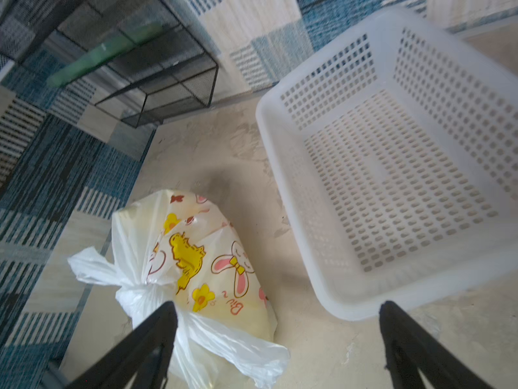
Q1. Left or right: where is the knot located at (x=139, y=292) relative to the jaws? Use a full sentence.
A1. Relative to my fingers, the knot located at (x=139, y=292) is on my left.

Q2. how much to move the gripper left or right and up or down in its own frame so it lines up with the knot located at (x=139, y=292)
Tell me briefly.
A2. The gripper should go 0.159 metres left and 0.116 metres down.

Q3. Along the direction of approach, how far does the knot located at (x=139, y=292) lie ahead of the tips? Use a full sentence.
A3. The approach depth from the fingertips to the knot located at (x=139, y=292) is about 0.111 metres.

